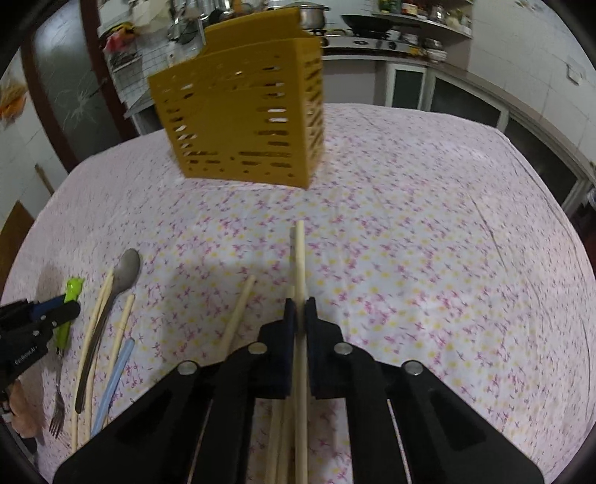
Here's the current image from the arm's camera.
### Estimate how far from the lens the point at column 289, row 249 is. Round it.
About 0.16 m

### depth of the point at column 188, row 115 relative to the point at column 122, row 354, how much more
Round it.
About 0.05 m

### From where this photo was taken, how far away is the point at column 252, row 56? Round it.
About 0.12 m

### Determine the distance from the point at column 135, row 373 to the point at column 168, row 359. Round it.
About 0.03 m

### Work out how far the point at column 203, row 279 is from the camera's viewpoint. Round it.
About 0.15 m

